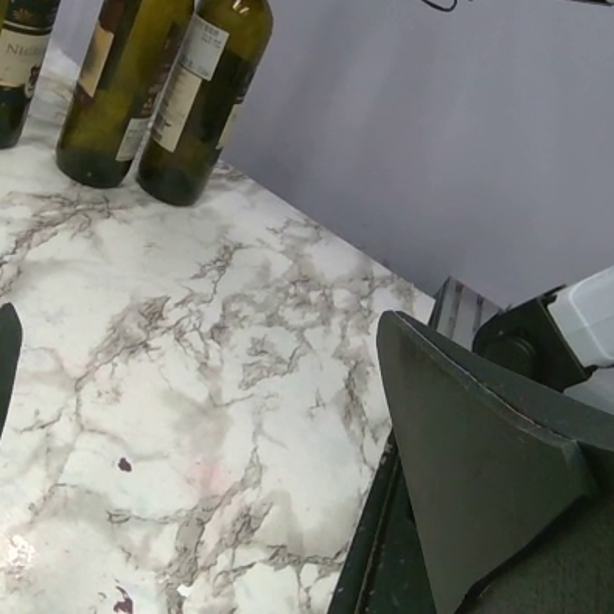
Looking at this frame, how far are the fingertips from the olive-green wine bottle @ (148, 6)?

~0.421 metres.

